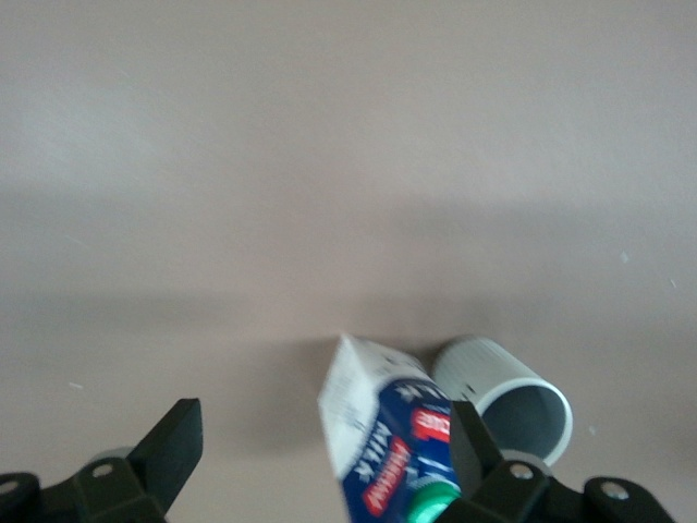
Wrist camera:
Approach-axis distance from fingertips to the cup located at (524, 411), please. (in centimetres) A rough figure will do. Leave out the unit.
20
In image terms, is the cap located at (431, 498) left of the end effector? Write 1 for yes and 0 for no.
0
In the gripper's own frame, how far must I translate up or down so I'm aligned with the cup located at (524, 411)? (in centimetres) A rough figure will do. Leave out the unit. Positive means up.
-8
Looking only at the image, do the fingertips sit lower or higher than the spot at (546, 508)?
higher
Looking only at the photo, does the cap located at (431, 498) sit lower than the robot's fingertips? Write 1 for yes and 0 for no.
1
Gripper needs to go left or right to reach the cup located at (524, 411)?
right
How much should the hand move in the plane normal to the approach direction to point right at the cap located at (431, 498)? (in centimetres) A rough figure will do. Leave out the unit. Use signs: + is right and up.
[5, -6]
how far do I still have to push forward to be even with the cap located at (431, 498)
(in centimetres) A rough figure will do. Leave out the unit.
4
